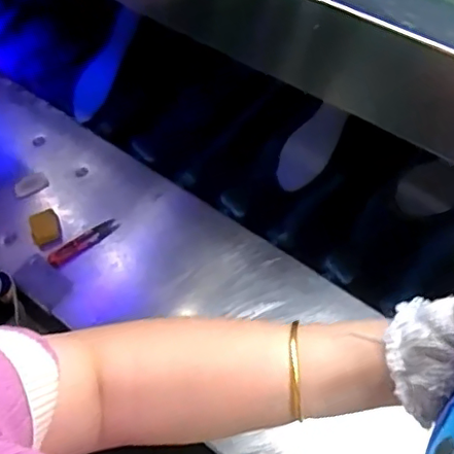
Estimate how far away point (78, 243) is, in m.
0.804
